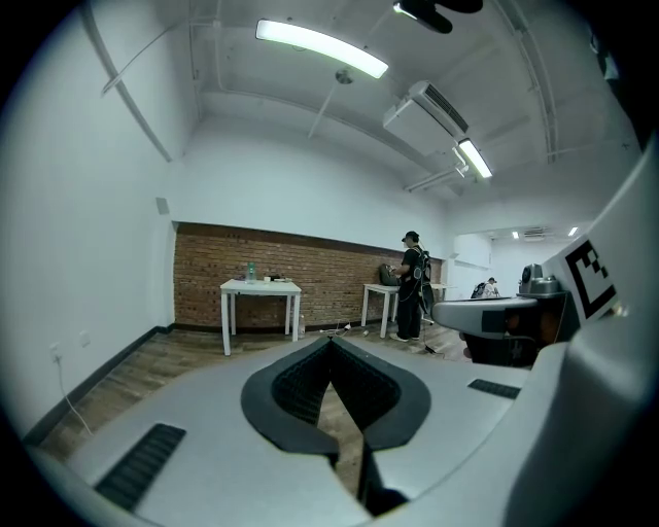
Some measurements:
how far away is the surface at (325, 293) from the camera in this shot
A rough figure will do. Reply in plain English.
The camera is 243 cm from the surface at (325, 293).
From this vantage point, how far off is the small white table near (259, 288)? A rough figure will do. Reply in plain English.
It's about 150 cm away.
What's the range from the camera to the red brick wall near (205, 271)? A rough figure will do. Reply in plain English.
Roughly 173 cm.
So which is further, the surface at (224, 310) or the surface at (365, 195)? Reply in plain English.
That's the surface at (365, 195).
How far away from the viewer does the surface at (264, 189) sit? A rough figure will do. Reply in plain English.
I'd estimate 190 cm.
